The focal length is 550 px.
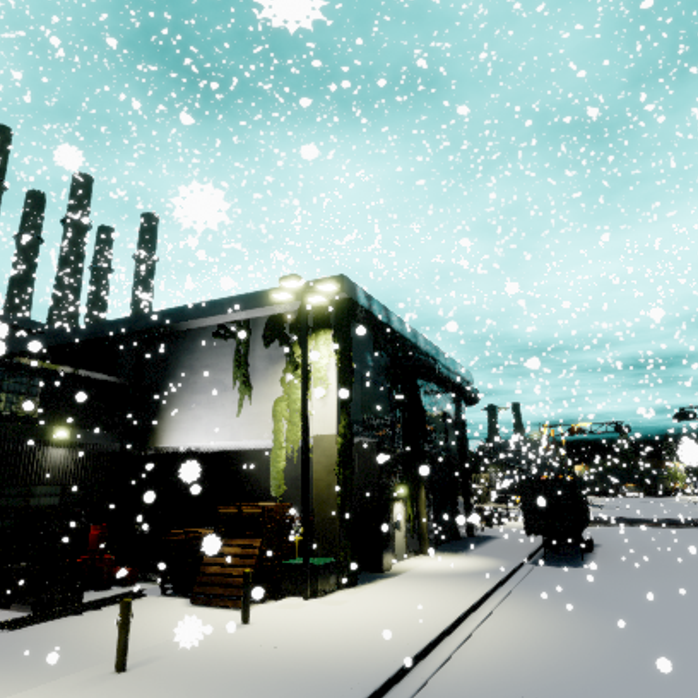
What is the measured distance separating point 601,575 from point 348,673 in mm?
15980

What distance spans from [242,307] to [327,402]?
17.6 feet

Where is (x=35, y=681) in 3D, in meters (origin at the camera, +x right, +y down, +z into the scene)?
(-5.83, 6.09, 10.34)

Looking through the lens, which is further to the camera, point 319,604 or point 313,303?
point 313,303

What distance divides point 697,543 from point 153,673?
33908mm

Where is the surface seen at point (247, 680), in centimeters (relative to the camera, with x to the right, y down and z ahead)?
(-182, 571, 995)

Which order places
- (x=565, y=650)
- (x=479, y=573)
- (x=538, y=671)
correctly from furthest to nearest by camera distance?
(x=479, y=573) → (x=565, y=650) → (x=538, y=671)

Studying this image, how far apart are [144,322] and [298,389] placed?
8169 millimetres

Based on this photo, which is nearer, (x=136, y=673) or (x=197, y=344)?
(x=136, y=673)

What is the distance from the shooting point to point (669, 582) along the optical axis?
2102 cm

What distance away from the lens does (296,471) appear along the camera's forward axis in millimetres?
24851

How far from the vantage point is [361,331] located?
713cm

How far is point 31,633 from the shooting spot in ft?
45.1

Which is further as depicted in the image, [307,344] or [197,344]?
[197,344]

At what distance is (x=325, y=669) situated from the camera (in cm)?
1051

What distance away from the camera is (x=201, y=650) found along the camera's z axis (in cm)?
1172

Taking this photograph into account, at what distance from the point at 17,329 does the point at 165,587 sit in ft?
100

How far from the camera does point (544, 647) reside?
12.9 meters

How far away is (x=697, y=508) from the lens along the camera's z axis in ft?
246

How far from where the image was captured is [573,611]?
16455 millimetres

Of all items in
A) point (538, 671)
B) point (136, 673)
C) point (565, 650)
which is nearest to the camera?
point (136, 673)

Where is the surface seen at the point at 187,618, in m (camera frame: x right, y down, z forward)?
(-0.64, 1.04, 2.20)

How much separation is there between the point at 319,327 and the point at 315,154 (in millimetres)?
16338
